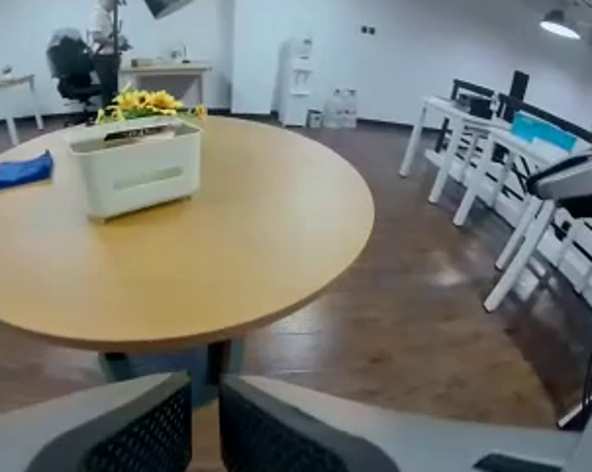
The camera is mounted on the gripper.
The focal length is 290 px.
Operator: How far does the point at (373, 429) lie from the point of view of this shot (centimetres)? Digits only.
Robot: 7.2
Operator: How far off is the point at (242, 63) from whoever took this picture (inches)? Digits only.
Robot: 145.6
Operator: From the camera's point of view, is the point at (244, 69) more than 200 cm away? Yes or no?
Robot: Yes
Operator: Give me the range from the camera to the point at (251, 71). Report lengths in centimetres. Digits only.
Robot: 379.0
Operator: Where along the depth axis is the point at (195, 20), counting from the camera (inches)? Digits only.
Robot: 130.4
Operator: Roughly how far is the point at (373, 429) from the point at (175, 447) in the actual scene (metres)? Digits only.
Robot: 0.070
